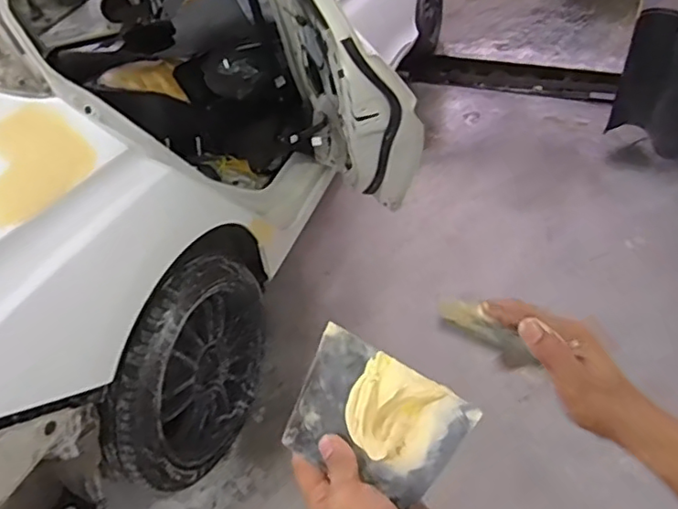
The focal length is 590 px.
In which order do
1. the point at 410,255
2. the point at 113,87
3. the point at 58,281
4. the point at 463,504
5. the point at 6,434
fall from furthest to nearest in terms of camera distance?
the point at 410,255, the point at 113,87, the point at 463,504, the point at 58,281, the point at 6,434

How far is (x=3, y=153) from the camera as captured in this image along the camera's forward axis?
1.099 m

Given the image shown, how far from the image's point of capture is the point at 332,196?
2330mm

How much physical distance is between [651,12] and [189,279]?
7.496 feet

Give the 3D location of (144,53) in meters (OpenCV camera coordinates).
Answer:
(-0.731, -0.766, 2.210)

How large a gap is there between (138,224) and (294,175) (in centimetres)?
79.0

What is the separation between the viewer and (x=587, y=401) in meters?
0.434

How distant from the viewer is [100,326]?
141.7 cm

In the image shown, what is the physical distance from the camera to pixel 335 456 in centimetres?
47.1

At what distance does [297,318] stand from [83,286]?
93.6 centimetres

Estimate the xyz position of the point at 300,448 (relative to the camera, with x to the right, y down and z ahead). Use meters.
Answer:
(-0.029, 0.151, 0.492)

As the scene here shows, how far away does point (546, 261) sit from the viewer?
2.299 m

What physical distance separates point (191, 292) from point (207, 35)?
1129 millimetres

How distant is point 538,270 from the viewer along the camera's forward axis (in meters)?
2.326

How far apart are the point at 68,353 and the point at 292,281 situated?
3.106ft

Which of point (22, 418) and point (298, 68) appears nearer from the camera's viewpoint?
point (22, 418)

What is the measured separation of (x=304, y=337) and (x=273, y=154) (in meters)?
0.753

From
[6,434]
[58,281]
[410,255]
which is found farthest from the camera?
[410,255]

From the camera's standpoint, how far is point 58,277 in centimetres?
135.1

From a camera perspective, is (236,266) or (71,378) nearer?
(71,378)

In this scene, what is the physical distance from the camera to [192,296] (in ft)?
5.088

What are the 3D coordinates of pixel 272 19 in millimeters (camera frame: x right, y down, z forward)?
(-243, -870, 2107)

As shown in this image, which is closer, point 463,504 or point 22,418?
point 22,418
